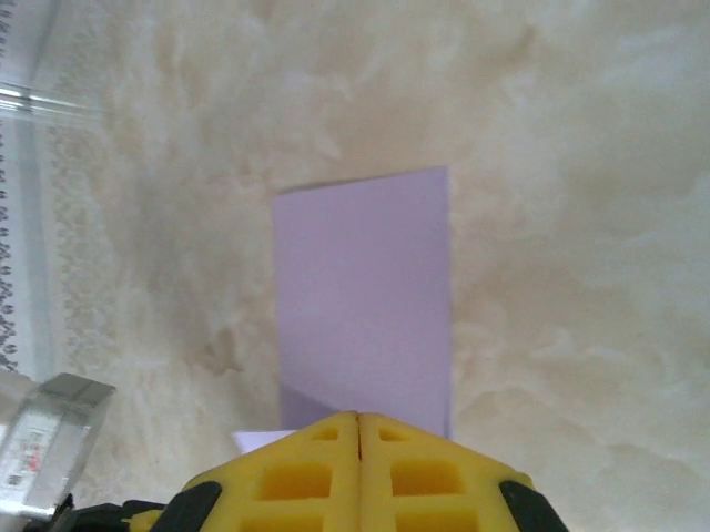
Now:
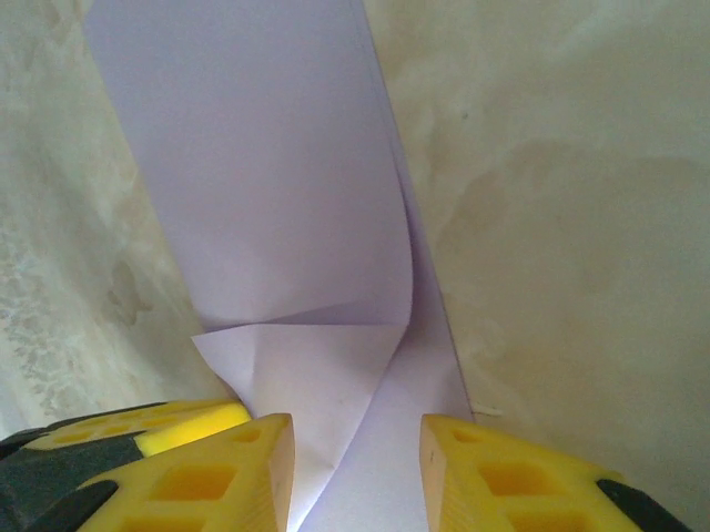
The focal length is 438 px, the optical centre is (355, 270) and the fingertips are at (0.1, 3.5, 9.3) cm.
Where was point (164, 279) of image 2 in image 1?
[262, 356]
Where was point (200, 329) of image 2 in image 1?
[277, 401]
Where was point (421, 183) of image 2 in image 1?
[456, 380]
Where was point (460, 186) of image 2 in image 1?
[477, 391]
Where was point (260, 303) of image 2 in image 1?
[334, 391]
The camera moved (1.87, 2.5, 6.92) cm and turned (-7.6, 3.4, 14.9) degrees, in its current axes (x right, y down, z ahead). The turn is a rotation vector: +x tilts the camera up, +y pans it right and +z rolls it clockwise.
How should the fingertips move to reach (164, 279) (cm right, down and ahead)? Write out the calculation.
Match in image 1: (262, 356)
Lens distortion: small
Corrected for the turn = (262, 356) rotated by (7.6, -3.4, -14.9) degrees = (255, 322)
Parallax in x = 255 - 164 = 91 px
Pixels from centre = 255 - 355 = -100 px
Depth = (focal length * move right - pixels from centre * move ahead) / parallax = (438 * 1.87 - (-100) * 6.92) / 91 = (819.06 - (-692)) / 91 = 1511.06 / 91 = 16.6 cm
Right of the camera = (x - centre x) * depth / focal length = (164 - 355) * 16.6 / 438 = -7.2 cm
Down from the camera = (y - centre y) * depth / focal length = (279 - 270) * 16.6 / 438 = 0.3 cm
From the fingertips = (right, down, depth) - fingertips = (-7.2, 0.3, 16.6) - (0.1, 3.5, 9.3) = (-7.3, -3.2, 7.3) cm
Would closing now pinch that exact spot? no
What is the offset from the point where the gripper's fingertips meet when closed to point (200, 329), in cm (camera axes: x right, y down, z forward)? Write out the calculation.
Match in image 1: (277, 401)
Lens distortion: small
Corrected for the turn = (277, 401) rotated by (7.6, -3.4, -14.9) degrees = (281, 360)
Parallax in x = 281 - 200 = 81 px
Pixels from centre = 281 - 355 = -74 px
Depth = (focal length * move right - pixels from centre * move ahead) / parallax = (438 * 1.87 - (-74) * 6.92) / 81 = (819.06 - (-512.08)) / 81 = 1331.14 / 81 = 16.4 cm
Right of the camera = (x - centre x) * depth / focal length = (200 - 355) * 16.4 / 438 = -5.8 cm
Down from the camera = (y - centre y) * depth / focal length = (329 - 270) * 16.4 / 438 = 2.2 cm
From the fingertips = (right, down, depth) - fingertips = (-5.8, 2.2, 16.4) - (0.1, 3.5, 9.3) = (-5.9, -1.3, 7.1) cm
Would closing now pinch that exact spot? no
